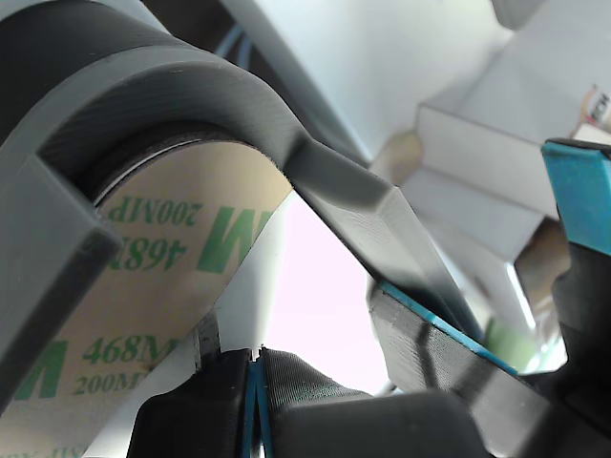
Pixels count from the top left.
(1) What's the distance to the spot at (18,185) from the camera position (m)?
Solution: approx. 0.079 m
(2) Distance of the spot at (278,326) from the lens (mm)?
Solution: approx. 133 mm
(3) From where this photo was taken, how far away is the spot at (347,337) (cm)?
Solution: approx. 15.5 cm
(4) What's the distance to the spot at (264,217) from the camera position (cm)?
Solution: approx. 11.2 cm
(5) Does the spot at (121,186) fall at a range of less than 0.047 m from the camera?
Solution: no
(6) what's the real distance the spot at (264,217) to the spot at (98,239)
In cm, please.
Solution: approx. 4.4 cm
